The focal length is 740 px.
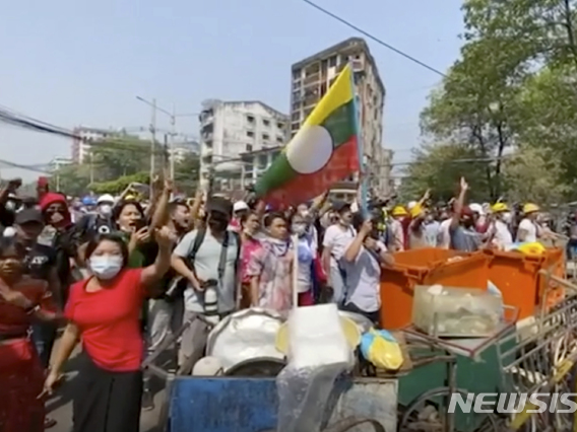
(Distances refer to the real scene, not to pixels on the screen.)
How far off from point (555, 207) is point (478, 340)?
2681 centimetres

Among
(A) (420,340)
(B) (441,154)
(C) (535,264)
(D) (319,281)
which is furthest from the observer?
(B) (441,154)

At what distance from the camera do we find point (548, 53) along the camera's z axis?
22001 millimetres

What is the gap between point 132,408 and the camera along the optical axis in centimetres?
368

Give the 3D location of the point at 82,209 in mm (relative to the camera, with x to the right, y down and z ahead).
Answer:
(-3635, -117, 12968)

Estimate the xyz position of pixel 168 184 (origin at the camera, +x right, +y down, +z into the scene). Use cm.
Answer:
(-69, -18, 423)

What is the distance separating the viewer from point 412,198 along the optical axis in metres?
45.2

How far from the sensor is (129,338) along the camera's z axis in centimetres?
365

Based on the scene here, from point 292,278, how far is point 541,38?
1833 cm

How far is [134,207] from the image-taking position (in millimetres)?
5936

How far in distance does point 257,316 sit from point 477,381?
1258mm

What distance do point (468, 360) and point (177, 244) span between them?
250 centimetres

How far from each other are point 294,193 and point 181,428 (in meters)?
3.04

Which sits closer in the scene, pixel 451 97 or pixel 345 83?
pixel 345 83

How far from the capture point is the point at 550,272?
5076 millimetres

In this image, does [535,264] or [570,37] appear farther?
[570,37]

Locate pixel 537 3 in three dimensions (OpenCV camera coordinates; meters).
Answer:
(7.19, -6.13, 21.38)

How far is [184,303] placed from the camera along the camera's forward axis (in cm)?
569

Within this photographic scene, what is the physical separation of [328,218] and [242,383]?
6.49 metres

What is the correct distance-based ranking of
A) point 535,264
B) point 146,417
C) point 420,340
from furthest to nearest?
point 535,264, point 146,417, point 420,340

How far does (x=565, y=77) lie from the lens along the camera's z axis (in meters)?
22.3

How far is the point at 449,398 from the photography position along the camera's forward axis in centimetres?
380

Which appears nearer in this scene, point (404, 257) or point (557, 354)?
point (557, 354)
